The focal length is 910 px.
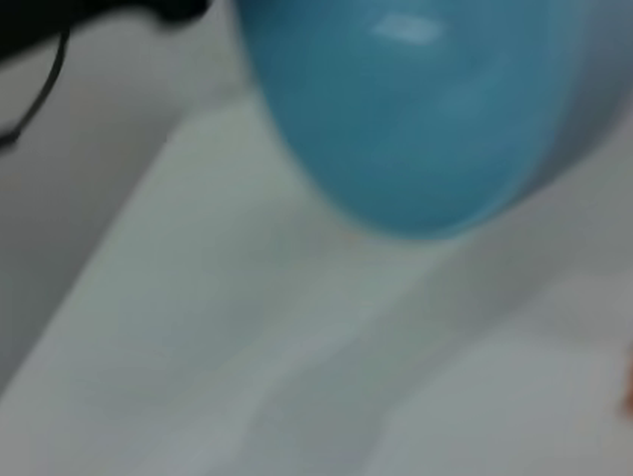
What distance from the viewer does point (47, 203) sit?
1.07 meters

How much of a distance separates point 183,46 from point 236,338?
0.30 metres

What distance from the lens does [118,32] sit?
768 millimetres

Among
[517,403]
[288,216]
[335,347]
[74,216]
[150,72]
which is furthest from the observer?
[74,216]

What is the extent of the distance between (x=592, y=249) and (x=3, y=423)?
53.6 centimetres

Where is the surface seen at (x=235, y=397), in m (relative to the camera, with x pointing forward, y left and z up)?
(0.525, 0.046, -0.091)

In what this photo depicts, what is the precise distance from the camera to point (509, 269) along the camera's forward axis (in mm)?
431

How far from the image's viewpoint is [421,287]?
1.537 ft

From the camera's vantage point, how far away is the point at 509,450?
360mm

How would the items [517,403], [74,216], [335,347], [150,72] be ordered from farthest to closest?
1. [74,216]
2. [150,72]
3. [335,347]
4. [517,403]

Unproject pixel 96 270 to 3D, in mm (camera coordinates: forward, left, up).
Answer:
(830, 201, -30)

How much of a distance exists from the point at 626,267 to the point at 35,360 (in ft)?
1.84

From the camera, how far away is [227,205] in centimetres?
71.3

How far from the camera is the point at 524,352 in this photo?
0.39 meters

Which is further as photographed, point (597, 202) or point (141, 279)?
point (141, 279)

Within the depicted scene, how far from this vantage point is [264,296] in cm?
57.8

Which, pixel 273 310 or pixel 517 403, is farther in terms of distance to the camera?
pixel 273 310

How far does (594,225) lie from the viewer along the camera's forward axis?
41.0 centimetres

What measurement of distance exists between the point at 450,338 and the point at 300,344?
0.366 ft

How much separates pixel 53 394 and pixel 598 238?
0.47m

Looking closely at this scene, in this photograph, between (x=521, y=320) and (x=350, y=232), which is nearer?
(x=521, y=320)

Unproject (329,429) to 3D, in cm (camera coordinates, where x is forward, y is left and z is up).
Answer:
(44.6, -0.6, -9.3)

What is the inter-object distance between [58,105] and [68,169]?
120mm
